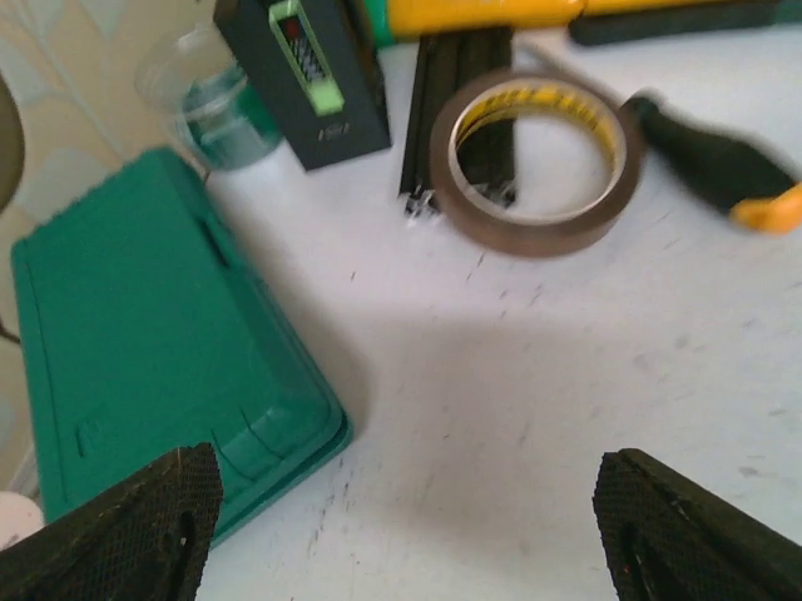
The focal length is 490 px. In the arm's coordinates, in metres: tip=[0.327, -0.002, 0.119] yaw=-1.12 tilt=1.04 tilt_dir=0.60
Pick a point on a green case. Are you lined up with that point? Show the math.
Green case: at (138, 363)
Spot straight below the gripper: (486, 545)
Offset right in the image ≈ -0.134 m
Offset up in the image ≈ 0.067 m
Image right, in the arm's axes = (cos(yaw), sin(yaw)) = (cos(-1.12), sin(-1.12)) = (0.436, -0.900)
Image up, in the arm's axes = (-sin(yaw), cos(yaw)) = (0.900, 0.436)
Move = offset right × image right + offset up × image up = -0.134 × (0.436, -0.900) + 0.067 × (0.900, 0.436) = (0.002, 0.150) m
New position = tip + move = (0.327, -0.002) + (0.002, 0.150) = (0.329, 0.148) m
Distance to move = √(0.002² + 0.150²) = 0.150 m
Lined up (within 0.02 m)? 0.150 ≥ 0.02, so no
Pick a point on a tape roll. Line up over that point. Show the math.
Tape roll: at (536, 163)
Spot straight below the gripper: (486, 545)
Offset right in the image ≈ 0.044 m
Offset up in the image ≈ 0.181 m
Image right, in the arm's axes = (cos(yaw), sin(yaw)) = (cos(-1.12), sin(-1.12)) = (0.436, -0.900)
Image up, in the arm's axes = (-sin(yaw), cos(yaw)) = (0.900, 0.436)
Move = offset right × image right + offset up × image up = 0.044 × (0.436, -0.900) + 0.181 × (0.900, 0.436) = (0.182, 0.039) m
New position = tip + move = (0.327, -0.002) + (0.182, 0.039) = (0.509, 0.037) m
Distance to move = √(0.182² + 0.039²) = 0.186 m
Lined up before the move (within 0.02 m)? 0.186 ≥ 0.02, so no
